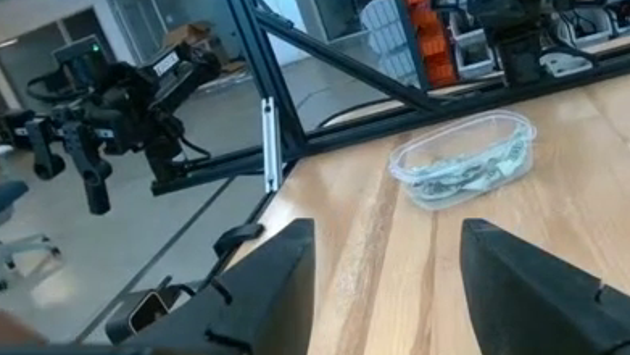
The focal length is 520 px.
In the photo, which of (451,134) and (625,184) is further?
(451,134)

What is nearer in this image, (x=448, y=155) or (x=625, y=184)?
(x=625, y=184)

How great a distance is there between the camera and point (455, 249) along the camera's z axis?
0.441 m

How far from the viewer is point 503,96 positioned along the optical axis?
0.698 metres

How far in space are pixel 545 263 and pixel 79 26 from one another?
233.75 inches

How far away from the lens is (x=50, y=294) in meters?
3.036

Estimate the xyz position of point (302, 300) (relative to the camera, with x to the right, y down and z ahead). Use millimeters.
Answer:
(-2, 21, 90)

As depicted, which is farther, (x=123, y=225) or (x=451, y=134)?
(x=123, y=225)

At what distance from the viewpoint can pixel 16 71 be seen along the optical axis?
17.450 ft

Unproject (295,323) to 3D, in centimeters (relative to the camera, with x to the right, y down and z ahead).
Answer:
(-0.3, 2.3, 8.4)

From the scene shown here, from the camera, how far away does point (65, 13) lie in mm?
5256

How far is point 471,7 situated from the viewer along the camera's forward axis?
542mm

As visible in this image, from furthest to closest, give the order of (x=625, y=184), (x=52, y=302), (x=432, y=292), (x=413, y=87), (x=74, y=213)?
(x=74, y=213) → (x=52, y=302) → (x=413, y=87) → (x=625, y=184) → (x=432, y=292)

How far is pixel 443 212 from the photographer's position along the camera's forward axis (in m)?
0.505

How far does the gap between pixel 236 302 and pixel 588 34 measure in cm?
215.8

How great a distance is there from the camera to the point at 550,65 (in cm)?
69.5

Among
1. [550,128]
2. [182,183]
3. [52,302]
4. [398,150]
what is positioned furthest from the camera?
[52,302]

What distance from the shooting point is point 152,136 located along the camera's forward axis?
896 millimetres

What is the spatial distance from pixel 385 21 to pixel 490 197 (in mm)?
2406

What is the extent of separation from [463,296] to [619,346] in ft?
1.119

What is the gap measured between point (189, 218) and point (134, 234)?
379 mm

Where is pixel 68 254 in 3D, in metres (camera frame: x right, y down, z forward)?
(-1.622, 0.501, 3.556)
